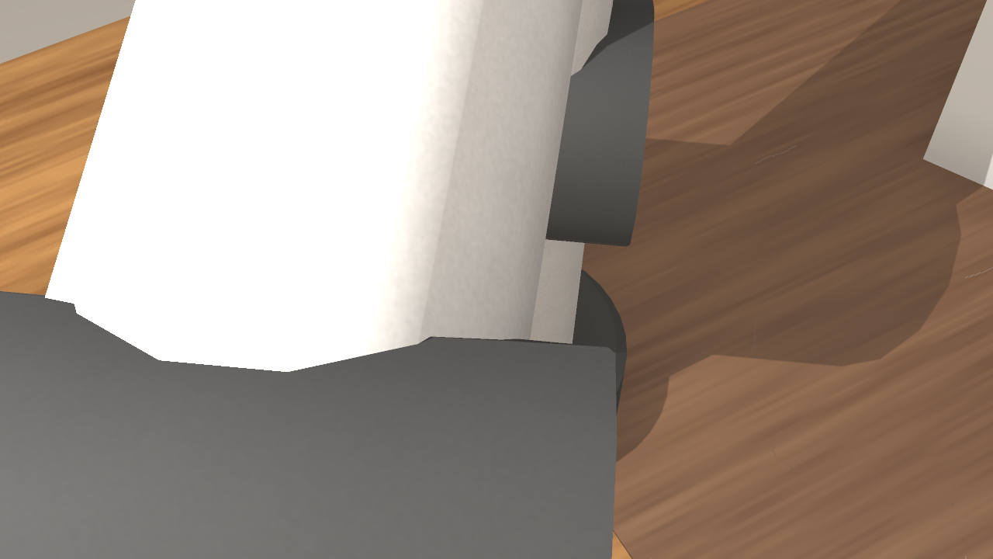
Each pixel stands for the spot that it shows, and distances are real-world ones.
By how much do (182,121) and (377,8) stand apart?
2.3cm

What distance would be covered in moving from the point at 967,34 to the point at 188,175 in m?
0.549

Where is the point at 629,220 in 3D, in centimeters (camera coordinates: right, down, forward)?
(3.5, -1.6, 34.8)

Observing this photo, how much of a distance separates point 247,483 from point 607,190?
0.240m

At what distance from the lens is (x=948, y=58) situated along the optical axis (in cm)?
59.8

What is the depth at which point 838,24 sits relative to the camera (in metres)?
0.611

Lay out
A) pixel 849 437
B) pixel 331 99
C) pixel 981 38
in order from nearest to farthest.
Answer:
pixel 331 99
pixel 849 437
pixel 981 38

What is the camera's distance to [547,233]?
0.359 meters

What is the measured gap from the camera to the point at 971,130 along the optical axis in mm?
535

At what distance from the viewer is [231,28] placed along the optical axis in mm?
136

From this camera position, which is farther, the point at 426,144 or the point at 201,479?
the point at 426,144

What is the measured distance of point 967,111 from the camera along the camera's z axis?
0.530 metres

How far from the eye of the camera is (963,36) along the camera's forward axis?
0.608 metres

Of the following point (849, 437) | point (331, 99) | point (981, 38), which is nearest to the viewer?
point (331, 99)

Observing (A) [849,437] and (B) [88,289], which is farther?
(A) [849,437]

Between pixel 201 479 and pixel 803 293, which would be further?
pixel 803 293

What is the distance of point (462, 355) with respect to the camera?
0.126 meters

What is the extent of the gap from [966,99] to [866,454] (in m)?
0.156

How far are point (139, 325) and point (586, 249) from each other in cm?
40.5

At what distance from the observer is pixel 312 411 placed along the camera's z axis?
0.379 feet

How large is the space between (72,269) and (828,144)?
18.45 inches

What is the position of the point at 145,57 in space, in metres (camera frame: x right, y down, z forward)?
(-0.038, -0.024, 0.142)

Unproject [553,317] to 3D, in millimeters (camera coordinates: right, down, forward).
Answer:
(18, 12, 411)
